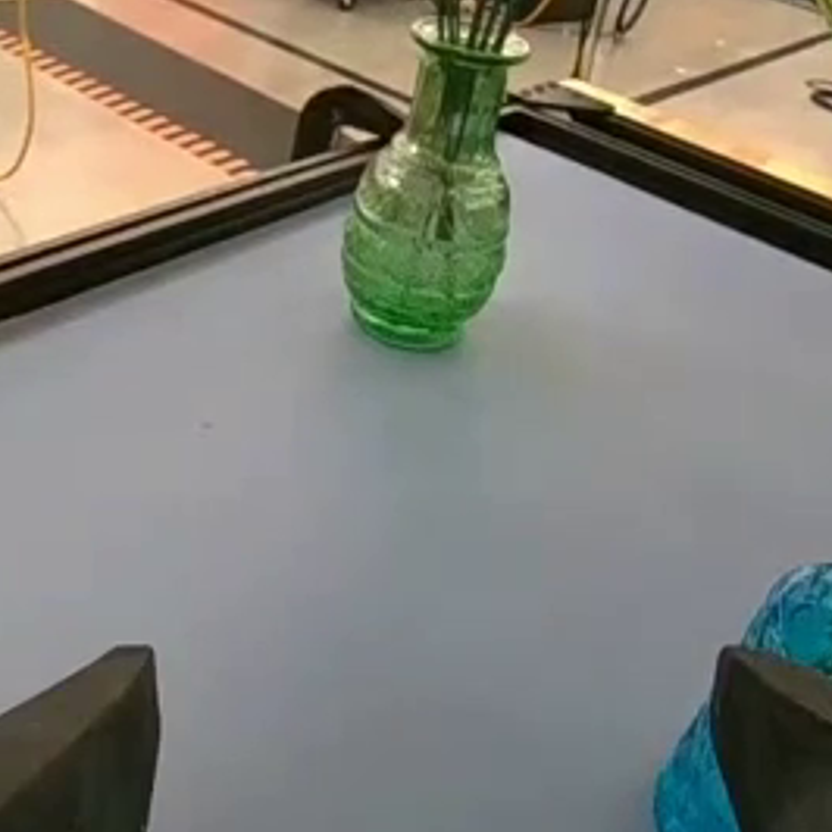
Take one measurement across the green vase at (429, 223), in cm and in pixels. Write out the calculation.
True size ≈ 12.9 cm
Edges: (405, 348), (465, 48)
Apparent size = √((465 − 405)² + (348 − 48)²) = 306 px
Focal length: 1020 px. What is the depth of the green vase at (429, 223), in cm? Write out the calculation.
Distance from the camera = focal length × true size / apparent size = 1020 × 12.9 / 306 = 43.0 cm
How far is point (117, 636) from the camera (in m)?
0.317
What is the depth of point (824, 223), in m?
0.664
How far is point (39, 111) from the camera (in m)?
2.726
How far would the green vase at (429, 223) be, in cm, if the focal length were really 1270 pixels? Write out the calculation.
Distance from the camera = focal length × true size / apparent size = 1270 × 12.9 / 306 = 53.5 cm
